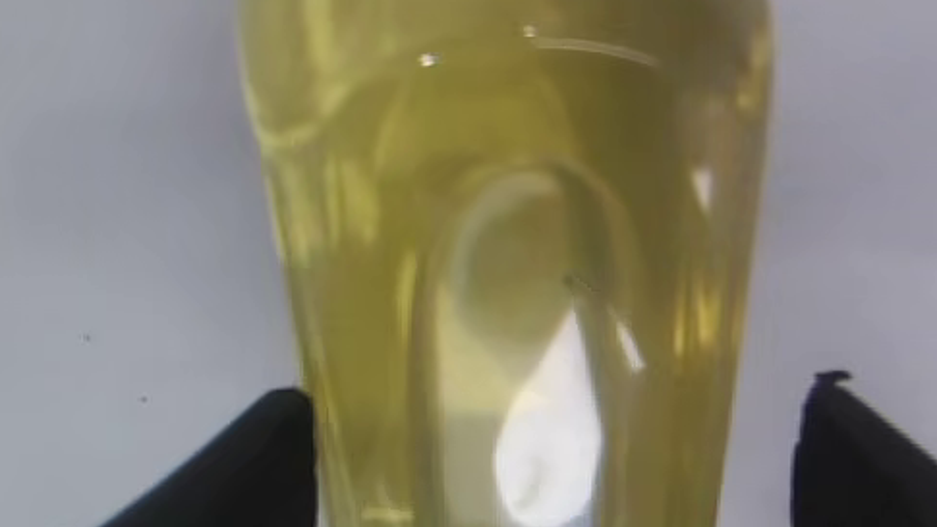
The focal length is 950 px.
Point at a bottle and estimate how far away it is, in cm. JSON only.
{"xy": [507, 33], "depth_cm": 14.9}
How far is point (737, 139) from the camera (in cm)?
16.5
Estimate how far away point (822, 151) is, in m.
0.170
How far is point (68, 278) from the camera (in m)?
0.173
